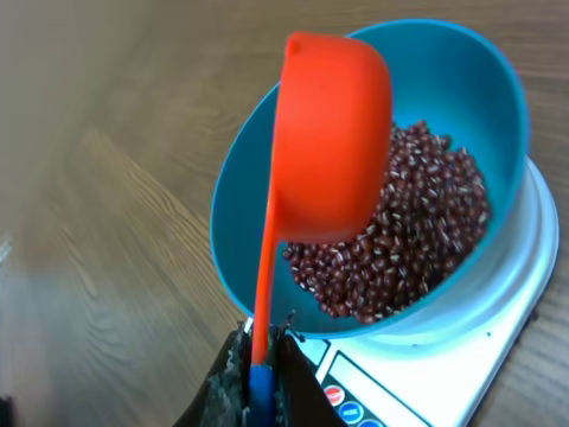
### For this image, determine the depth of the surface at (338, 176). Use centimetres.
About 9.7 centimetres from the camera.

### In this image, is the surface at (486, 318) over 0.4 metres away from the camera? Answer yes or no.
no

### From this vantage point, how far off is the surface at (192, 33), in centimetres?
Approximately 65.4 centimetres.

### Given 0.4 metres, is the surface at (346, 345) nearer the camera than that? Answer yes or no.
yes

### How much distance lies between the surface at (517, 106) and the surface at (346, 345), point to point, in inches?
My estimate is 6.1 inches.

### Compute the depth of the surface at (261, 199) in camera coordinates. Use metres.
Looks like 0.258 metres.

